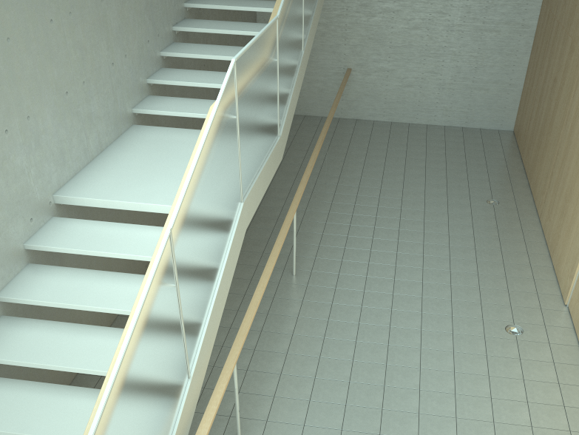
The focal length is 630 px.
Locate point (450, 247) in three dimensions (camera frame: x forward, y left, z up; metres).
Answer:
(8.00, -2.02, -0.37)

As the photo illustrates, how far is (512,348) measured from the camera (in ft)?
19.9

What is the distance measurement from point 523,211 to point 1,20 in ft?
22.2

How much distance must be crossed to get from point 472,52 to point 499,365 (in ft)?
23.7

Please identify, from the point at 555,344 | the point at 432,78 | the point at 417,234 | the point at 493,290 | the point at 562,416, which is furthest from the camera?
the point at 432,78

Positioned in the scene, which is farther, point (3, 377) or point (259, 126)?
point (259, 126)

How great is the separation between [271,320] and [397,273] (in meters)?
1.76

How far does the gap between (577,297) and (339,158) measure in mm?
5033

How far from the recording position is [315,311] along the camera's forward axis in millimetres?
6673

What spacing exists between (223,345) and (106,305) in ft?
6.19

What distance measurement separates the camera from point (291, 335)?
627 cm

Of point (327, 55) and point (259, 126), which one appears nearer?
point (259, 126)

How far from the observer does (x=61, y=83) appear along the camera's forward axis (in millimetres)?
5493

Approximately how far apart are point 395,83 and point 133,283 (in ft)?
27.8

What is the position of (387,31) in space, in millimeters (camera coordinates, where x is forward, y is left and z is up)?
(11812, -1677, 3040)

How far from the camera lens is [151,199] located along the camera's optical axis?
5283 mm

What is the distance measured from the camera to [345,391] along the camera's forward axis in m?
5.48

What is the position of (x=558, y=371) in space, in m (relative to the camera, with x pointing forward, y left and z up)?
(5.76, -2.57, -1.42)

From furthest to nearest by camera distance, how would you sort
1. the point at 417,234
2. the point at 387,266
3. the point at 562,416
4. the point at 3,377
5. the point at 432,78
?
the point at 432,78 > the point at 417,234 > the point at 387,266 > the point at 562,416 > the point at 3,377

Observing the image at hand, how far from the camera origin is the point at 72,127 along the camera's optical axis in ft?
18.6

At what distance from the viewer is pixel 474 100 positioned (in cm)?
1198

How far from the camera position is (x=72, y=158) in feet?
18.6

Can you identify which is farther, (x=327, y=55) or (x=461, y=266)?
(x=327, y=55)
